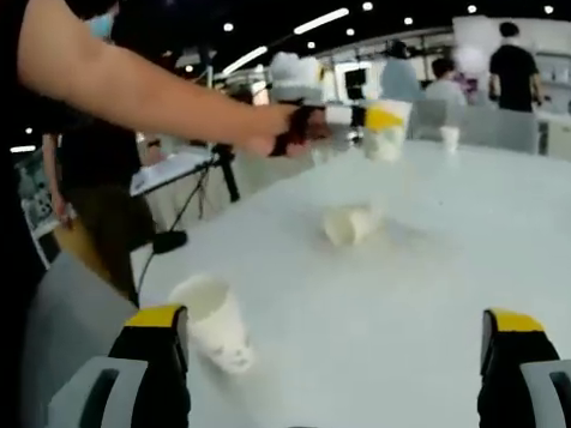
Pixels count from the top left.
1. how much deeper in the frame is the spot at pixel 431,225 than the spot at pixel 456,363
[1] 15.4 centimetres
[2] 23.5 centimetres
2
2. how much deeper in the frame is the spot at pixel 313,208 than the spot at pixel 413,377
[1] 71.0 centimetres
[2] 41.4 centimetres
2
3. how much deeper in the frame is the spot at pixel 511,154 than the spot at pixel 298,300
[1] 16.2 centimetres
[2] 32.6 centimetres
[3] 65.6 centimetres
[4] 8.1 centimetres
2
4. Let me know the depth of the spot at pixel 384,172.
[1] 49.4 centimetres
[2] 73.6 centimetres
2
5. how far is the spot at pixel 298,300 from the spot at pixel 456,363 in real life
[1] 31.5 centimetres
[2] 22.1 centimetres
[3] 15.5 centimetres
2
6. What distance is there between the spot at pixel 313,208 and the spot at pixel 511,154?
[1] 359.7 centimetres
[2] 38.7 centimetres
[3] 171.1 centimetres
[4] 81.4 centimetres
4
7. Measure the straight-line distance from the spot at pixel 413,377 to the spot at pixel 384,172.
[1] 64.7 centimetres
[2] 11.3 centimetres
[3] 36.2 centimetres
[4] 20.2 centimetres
1
